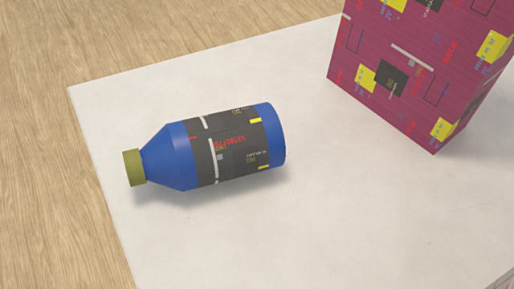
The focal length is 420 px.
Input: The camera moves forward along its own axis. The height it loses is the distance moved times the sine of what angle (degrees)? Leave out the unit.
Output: 51
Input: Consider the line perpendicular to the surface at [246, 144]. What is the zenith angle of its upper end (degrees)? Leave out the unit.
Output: 43
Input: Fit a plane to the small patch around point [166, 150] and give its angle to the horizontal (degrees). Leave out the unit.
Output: 39
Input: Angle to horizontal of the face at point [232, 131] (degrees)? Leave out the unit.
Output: 18
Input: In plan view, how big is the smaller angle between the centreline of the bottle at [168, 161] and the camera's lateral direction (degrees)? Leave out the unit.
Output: 20
